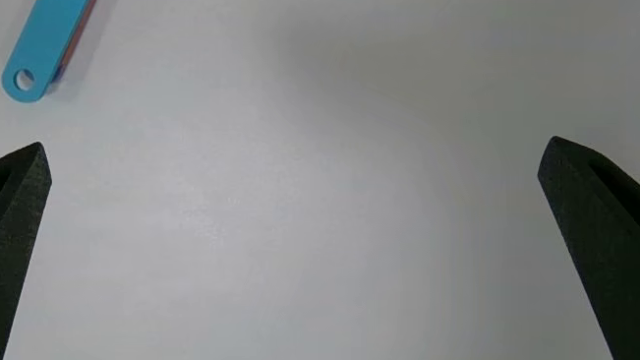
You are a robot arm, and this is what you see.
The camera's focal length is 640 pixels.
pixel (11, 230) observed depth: 4 inches
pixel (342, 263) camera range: 12 inches
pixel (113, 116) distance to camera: 11 inches
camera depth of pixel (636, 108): 11 inches
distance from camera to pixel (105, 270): 12 inches
